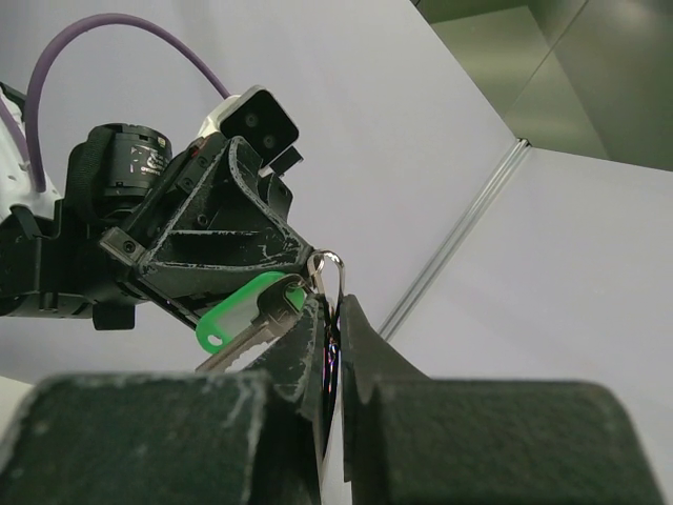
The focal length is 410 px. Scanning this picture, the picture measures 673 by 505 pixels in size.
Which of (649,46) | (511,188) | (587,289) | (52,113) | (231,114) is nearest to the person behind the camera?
(231,114)

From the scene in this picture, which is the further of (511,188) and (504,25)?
(504,25)

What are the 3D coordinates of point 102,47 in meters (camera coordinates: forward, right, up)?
(0.592, -0.344, 0.303)

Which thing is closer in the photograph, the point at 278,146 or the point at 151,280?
the point at 151,280

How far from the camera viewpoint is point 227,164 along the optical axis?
0.676 feet

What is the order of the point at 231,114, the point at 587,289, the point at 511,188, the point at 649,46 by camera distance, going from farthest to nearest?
1. the point at 649,46
2. the point at 511,188
3. the point at 587,289
4. the point at 231,114

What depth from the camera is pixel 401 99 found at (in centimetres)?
82.2

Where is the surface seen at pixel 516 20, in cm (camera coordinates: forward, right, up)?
(191.7, 84.6, 111.2)

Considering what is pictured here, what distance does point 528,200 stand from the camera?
3.001ft

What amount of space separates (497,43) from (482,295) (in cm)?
157.6

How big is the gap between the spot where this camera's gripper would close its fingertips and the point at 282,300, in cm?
2.6

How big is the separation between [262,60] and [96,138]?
486mm

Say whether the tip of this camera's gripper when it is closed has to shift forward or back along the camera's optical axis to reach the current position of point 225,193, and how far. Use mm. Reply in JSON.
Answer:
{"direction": "forward", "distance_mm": 48}

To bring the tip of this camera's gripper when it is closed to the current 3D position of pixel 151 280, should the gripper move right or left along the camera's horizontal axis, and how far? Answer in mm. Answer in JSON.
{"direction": "left", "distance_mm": 84}

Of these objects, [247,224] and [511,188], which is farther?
[511,188]

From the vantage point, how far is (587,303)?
2.341 ft

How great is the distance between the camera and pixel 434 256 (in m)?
1.00

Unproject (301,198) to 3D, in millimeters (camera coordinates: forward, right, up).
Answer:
(801, -72, 111)

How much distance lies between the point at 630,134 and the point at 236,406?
1682 mm

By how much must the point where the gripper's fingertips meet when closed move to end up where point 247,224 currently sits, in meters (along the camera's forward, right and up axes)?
(0.032, -0.039, 0.031)

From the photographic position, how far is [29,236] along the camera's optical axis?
0.26 m

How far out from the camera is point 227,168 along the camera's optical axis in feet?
0.67

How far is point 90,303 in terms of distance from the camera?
0.910ft

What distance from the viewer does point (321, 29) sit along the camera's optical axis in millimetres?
713

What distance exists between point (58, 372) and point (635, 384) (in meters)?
0.95

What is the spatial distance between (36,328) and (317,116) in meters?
0.61
